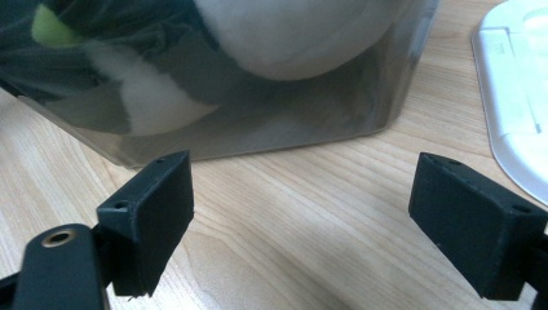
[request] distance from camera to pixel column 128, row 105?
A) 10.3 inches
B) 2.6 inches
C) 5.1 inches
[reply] C)
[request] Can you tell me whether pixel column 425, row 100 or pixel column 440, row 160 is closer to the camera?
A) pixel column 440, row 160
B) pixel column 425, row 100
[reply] A)
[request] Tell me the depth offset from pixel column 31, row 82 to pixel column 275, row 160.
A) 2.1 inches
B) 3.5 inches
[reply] A)
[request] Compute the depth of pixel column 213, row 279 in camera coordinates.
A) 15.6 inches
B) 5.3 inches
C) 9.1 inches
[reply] B)
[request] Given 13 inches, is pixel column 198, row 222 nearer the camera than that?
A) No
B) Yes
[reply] B)
